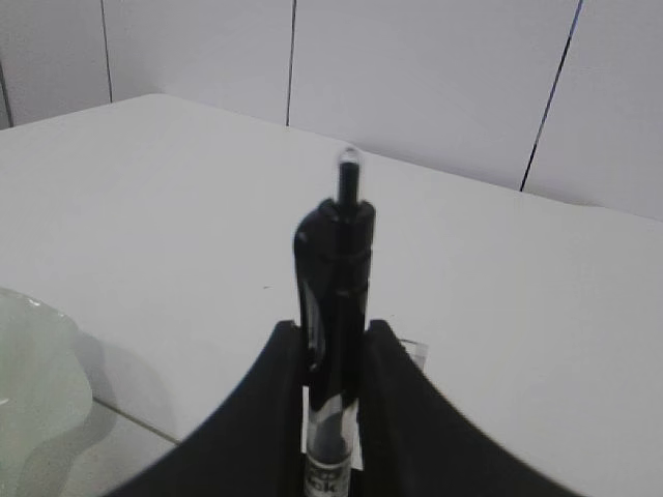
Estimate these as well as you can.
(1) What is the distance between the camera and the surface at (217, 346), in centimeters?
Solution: about 39.3 centimeters
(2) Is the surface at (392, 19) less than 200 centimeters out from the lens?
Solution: yes
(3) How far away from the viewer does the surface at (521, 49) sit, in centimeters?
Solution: about 66.0 centimeters
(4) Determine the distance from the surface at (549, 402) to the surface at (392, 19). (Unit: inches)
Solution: about 21.8 inches
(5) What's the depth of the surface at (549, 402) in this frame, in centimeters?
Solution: about 37.4 centimeters
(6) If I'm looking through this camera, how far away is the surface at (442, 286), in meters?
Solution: about 0.494 meters
